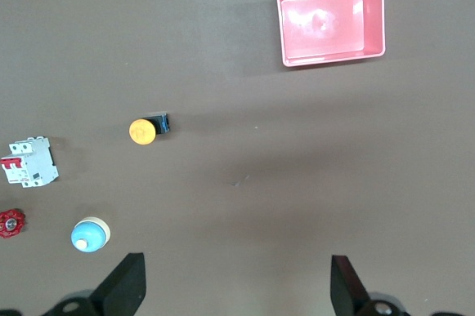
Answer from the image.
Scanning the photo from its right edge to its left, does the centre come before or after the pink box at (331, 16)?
After.

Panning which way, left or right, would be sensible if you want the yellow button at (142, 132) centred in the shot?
Left.

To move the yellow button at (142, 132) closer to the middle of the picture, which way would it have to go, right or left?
Right.

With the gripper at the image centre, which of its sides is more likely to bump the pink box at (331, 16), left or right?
Right.

